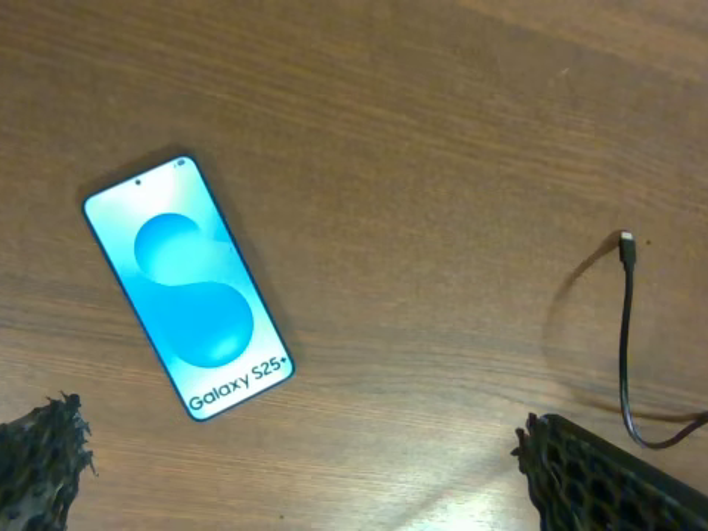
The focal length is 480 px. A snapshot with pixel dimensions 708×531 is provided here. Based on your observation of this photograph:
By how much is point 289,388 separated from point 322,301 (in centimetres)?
6.4

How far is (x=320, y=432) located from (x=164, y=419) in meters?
0.11

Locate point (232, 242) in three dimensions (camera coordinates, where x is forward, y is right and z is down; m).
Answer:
(0.306, -0.080, -0.015)

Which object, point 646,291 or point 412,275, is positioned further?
point 646,291

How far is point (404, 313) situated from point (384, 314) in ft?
0.05

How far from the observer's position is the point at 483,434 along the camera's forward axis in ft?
1.21

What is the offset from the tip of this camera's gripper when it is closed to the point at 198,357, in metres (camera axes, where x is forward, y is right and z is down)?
(0.208, -0.092, 0.026)

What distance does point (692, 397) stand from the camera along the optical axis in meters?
0.42

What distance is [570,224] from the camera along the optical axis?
380 mm

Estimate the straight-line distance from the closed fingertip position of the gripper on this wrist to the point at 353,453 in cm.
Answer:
26.7

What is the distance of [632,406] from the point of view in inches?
15.77

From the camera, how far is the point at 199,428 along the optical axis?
0.31 metres

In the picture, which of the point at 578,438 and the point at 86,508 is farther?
the point at 86,508

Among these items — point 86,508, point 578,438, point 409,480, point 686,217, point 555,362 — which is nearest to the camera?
point 578,438

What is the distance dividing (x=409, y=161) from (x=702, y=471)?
1.176 feet

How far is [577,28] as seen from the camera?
0.37 meters

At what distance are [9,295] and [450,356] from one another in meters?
0.30

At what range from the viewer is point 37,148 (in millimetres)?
281

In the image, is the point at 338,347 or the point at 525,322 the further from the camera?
the point at 525,322

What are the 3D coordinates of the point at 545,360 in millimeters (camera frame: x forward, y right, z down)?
(378, 145, 73)

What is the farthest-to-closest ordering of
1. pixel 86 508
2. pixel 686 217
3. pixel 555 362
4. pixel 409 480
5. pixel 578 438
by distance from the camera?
pixel 686 217 > pixel 555 362 > pixel 409 480 > pixel 86 508 > pixel 578 438

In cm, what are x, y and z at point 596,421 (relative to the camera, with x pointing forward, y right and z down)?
(39.2, 19.0, 12.3)

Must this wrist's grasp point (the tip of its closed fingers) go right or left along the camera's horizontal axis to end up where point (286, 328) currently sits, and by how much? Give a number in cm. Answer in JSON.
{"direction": "left", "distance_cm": 3.7}

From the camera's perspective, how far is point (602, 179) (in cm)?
38.6

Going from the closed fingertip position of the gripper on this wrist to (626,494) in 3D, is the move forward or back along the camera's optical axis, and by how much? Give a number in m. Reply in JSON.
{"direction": "back", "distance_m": 0.020}

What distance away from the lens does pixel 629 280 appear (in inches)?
15.50

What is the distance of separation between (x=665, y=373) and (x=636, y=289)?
0.247ft
